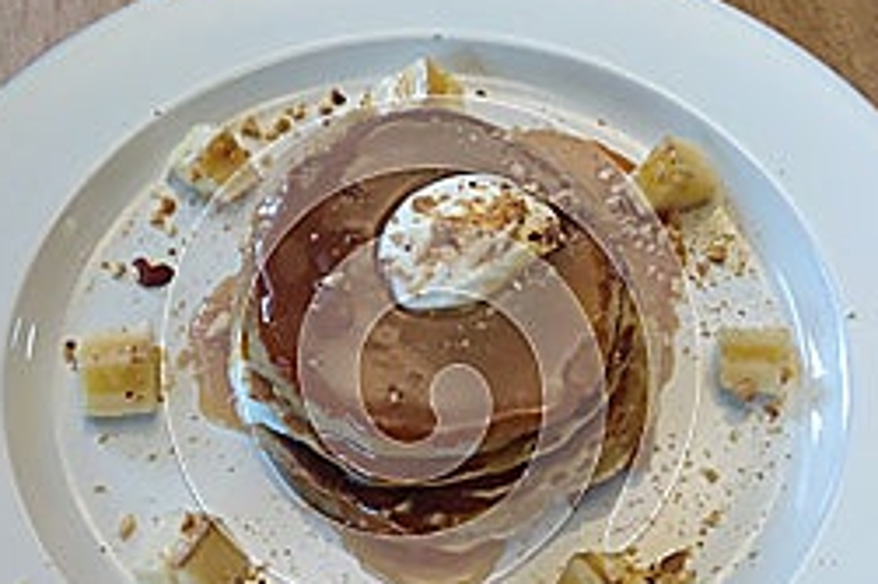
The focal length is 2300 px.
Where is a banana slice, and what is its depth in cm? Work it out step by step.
Pixel: (194, 564)
Opposite edges: (148, 547), (246, 578)
Span in the image = √((246 − 148)² + (578 − 547)²) = 103 px
Real span ≈ 2.6 cm
Depth = focal length × real span / span in the image = 2300 × 2.6 / 103 = 58.1 cm
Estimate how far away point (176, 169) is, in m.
0.666
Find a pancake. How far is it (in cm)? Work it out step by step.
Pixel: (452, 365)
Opposite edges: (271, 459), (631, 201)
Span in the image = √((631 − 271)² + (459 − 201)²) = 443 px
Real span ≈ 11.9 cm
Depth = focal length × real span / span in the image = 2300 × 11.9 / 443 = 61.8 cm
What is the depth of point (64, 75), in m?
0.670
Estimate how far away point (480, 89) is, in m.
0.690
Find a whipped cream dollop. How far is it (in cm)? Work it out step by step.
Pixel: (463, 243)
Opposite edges: (383, 271), (554, 211)
Span in the image = √((554 − 383)² + (271 − 211)²) = 181 px
Real span ≈ 4.9 cm
Depth = focal length × real span / span in the image = 2300 × 4.9 / 181 = 62.3 cm
